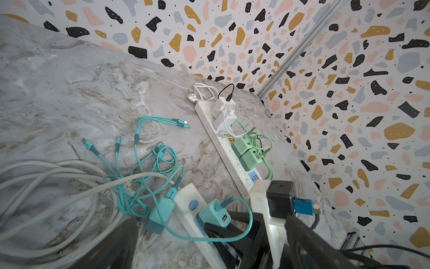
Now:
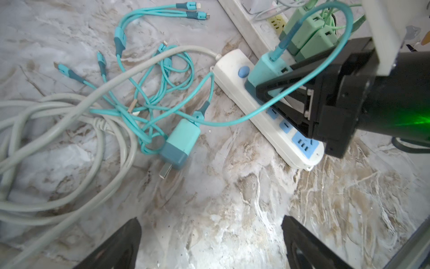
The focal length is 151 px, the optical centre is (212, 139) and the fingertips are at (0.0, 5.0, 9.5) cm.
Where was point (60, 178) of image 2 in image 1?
[72, 218]
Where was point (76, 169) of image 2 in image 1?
[86, 212]
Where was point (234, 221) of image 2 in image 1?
[195, 267]
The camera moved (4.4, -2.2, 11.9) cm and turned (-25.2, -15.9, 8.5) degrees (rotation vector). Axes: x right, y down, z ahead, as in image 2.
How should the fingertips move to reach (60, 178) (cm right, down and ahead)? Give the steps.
Match in image 1: (72, 218)
Lens distortion: small
Corrected for the turn = (72, 218) rotated by (25.2, 15.9, -8.5) degrees = (151, 151)
Parallax in x = 151 − 60 = 91 px
Pixels from centre = 151 − 212 = -61 px
Depth = (focal length × move right − pixels from centre × move ahead) ÷ parallax = (151 × 4.4 − (-61) × 11.9) ÷ 91 = (664.4 − (-725.9)) ÷ 91 = 1390.3 ÷ 91 = 15.3 cm
Right of the camera ≈ -15.5 cm
Down from the camera ≈ 3.7 cm
Offset = (right, down, depth) − fingertips = (-15.5, 3.7, 15.3) − (0.0, 5.0, 9.5) = (-15.5, -1.3, 5.8) cm
Between the fingers? no
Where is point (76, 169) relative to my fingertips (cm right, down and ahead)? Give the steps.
Match in image 1: (86, 212)
Lens distortion: small
Corrected for the turn = (86, 212) rotated by (25.2, 15.9, -8.5) degrees = (158, 146)
Parallax in x = 158 − 76 = 82 px
Pixels from centre = 158 − 212 = -54 px
Depth = (focal length × move right − pixels from centre × move ahead) ÷ parallax = (151 × 4.4 − (-54) × 11.9) ÷ 82 = (664.4 − (-642.6)) ÷ 82 = 1307 ÷ 82 = 15.9 cm
Right of the camera ≈ -14.4 cm
Down from the camera ≈ 2.9 cm
Offset = (right, down, depth) − fingertips = (-14.4, 2.9, 15.9) − (0.0, 5.0, 9.5) = (-14.4, -2.1, 6.4) cm
Between the fingers? no
